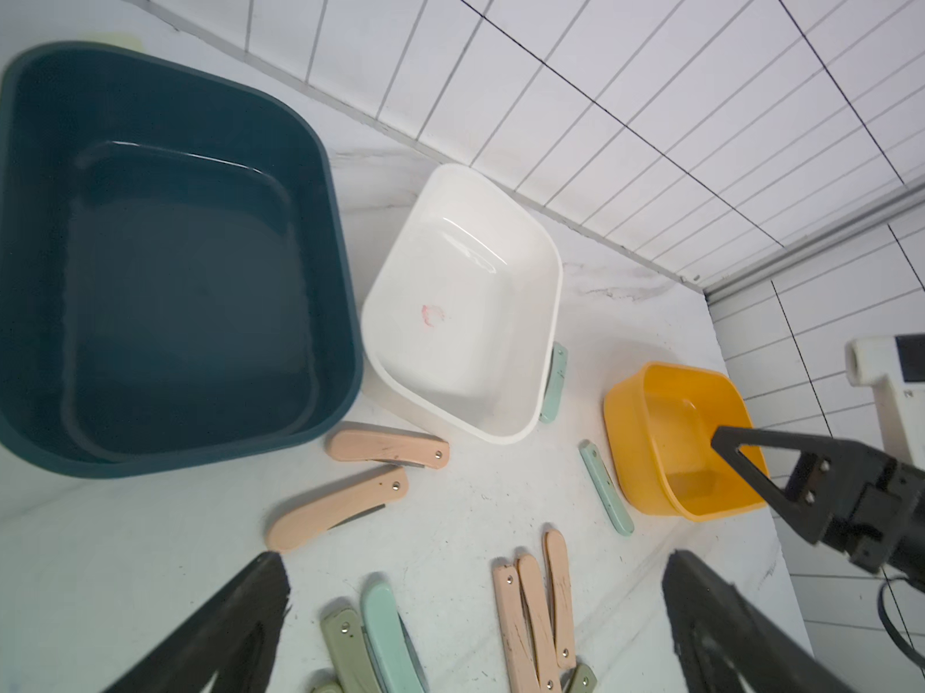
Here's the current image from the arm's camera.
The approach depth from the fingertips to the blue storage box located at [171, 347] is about 162 mm.
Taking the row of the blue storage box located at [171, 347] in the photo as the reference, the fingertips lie below it.
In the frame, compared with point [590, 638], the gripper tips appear higher.
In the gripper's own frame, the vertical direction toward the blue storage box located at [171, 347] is down.
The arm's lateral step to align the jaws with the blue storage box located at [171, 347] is 191 mm left.
